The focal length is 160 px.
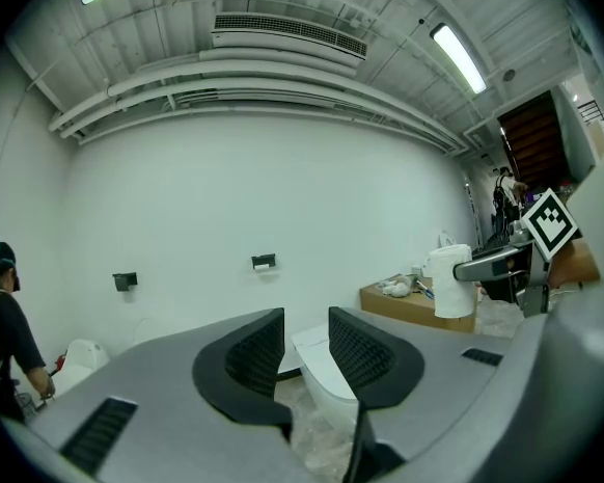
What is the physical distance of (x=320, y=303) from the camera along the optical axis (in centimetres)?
137.8

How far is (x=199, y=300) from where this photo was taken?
110.4 cm

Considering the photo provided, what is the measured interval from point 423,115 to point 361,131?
1043 mm

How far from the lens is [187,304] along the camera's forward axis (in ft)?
3.52

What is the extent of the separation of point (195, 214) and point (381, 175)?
6.691 feet

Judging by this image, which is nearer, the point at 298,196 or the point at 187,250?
the point at 187,250

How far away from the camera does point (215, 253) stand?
116.2 centimetres

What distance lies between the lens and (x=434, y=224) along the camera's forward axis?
200.4 centimetres

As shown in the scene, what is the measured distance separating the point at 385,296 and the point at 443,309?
44.00 inches

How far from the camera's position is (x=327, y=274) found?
141.3 cm

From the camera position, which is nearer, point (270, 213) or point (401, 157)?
point (270, 213)

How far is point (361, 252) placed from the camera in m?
1.53

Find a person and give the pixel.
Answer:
(1, 321)

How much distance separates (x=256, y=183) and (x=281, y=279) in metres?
0.86

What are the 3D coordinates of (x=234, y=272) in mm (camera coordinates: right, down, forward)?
(-543, 252, 1194)

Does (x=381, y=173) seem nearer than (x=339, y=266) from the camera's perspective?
No

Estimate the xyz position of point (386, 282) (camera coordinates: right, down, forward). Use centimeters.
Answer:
(82.8, 40.7, 140.5)

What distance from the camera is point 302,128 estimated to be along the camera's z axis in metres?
1.46
